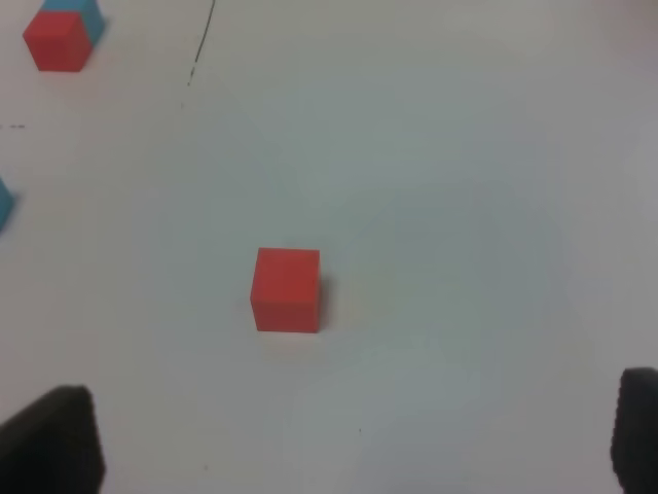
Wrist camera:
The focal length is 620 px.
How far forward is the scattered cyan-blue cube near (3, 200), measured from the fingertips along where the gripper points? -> 35.2 centimeters
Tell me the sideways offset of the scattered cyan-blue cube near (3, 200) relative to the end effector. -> 23.3 centimeters to the left
